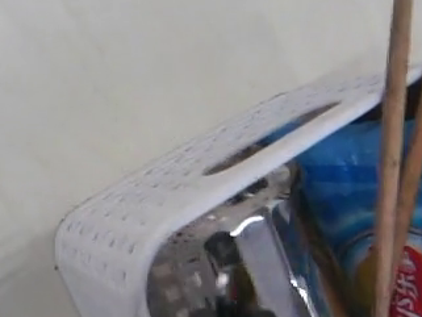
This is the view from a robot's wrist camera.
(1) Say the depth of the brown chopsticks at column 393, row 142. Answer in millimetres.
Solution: 191 mm
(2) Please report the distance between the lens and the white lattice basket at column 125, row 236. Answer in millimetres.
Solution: 170 mm
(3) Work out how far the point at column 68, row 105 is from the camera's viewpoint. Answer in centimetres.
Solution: 22.6 cm
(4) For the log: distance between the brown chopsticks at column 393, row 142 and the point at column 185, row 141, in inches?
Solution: 3.4 in
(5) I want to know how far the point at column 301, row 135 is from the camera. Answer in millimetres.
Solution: 180 mm
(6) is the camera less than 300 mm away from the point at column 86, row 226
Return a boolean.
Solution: true
